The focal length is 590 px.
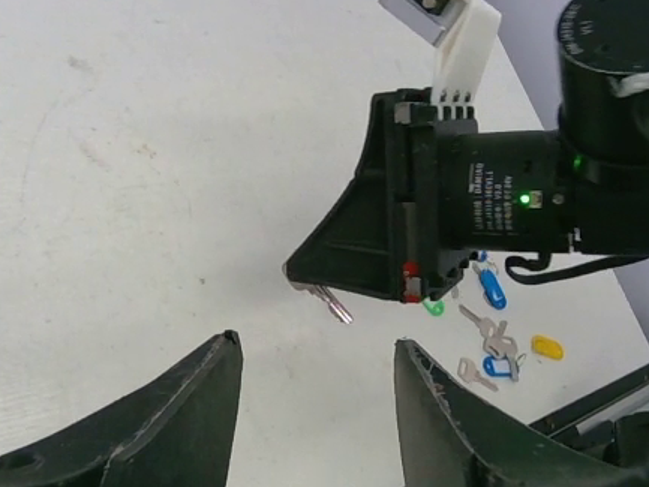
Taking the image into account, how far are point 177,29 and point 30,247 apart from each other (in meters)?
0.28

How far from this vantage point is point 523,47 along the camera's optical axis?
0.92 metres

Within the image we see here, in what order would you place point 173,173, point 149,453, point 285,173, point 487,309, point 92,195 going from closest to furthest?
1. point 149,453
2. point 92,195
3. point 173,173
4. point 285,173
5. point 487,309

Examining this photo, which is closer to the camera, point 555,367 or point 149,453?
point 149,453

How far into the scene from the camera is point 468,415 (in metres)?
0.09

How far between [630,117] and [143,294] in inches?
14.73

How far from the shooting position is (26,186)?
457 millimetres

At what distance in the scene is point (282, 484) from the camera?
0.45m

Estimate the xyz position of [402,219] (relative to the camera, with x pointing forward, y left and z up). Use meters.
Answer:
(0.278, -0.037, 0.011)

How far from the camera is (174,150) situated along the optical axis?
535 millimetres

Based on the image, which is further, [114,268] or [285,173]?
[285,173]

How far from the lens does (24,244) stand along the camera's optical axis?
0.44 m

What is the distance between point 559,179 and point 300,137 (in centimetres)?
39.9

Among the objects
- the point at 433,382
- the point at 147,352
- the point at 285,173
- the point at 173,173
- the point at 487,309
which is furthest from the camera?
the point at 487,309

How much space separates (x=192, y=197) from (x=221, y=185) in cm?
3.2

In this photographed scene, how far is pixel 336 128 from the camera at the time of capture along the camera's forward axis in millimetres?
647

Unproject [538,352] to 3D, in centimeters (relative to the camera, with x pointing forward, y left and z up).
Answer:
(65.5, -24.2, -12.4)

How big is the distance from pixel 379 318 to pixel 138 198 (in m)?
0.25

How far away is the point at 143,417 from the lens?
0.09 metres

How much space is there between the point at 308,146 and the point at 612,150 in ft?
1.41

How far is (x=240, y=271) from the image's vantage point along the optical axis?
0.52m

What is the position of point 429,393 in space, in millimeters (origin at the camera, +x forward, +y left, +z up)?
(101, -18, -26)

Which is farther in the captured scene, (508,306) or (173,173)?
(508,306)
